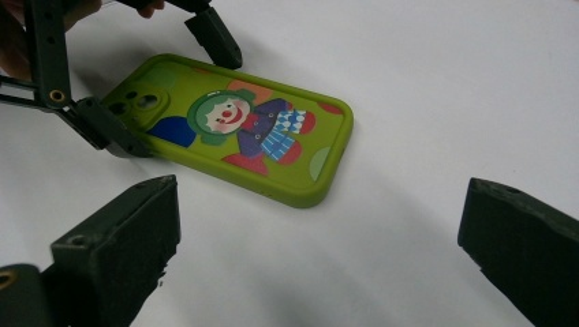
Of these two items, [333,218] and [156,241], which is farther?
[333,218]

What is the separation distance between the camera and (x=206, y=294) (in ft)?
0.438

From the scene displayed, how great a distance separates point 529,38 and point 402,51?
110 mm

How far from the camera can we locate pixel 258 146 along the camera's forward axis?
16.7 cm

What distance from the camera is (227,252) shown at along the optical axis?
5.69 inches

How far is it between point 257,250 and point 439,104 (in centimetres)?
15.5

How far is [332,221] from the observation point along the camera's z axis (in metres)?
0.153

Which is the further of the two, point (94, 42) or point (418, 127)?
point (94, 42)

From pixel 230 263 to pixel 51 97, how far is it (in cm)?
11.0

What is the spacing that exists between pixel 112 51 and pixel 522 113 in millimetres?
311

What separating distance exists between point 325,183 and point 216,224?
0.060m

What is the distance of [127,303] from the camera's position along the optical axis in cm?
6.3

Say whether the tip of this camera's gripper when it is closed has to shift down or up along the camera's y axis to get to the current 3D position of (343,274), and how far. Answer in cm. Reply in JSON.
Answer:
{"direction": "down", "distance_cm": 4.5}

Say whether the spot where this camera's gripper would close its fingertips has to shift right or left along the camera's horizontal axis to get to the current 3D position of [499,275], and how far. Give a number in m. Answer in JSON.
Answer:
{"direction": "right", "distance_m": 0.046}

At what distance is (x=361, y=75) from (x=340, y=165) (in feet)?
0.277

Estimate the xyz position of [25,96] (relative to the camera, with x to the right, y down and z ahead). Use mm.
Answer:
(-117, -30, 131)

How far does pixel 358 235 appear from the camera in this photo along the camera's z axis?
14.9cm

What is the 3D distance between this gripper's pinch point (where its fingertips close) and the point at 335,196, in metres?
0.053

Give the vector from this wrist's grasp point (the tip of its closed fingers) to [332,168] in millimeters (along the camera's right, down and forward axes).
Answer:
(14, -4, 48)

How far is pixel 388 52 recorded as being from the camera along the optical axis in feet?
0.776

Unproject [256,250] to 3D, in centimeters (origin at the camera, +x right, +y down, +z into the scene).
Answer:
(-1.6, 4.2, 14.5)

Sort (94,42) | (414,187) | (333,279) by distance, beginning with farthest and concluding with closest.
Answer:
(94,42) > (414,187) > (333,279)

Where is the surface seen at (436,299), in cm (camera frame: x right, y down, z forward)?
(6.5, 6.0, 13.1)

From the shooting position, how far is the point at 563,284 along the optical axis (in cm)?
6.3

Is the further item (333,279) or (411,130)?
(411,130)

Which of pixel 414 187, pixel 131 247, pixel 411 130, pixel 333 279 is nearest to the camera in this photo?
pixel 131 247

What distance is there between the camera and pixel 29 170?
17.5 cm
